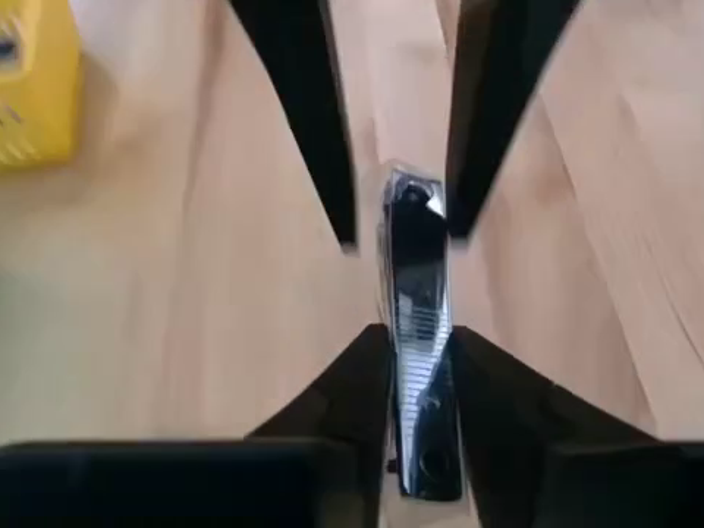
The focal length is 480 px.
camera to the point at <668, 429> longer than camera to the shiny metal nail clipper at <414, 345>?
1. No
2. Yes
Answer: 2.
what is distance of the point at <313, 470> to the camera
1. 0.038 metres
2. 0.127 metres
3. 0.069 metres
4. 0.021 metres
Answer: 1.
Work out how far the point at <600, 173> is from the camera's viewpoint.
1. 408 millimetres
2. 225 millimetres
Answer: 2.
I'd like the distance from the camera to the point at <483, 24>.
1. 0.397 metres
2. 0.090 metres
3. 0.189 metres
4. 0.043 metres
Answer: 2.
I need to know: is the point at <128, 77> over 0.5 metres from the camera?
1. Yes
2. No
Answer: 2.
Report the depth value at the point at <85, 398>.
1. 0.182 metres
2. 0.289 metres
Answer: 1.
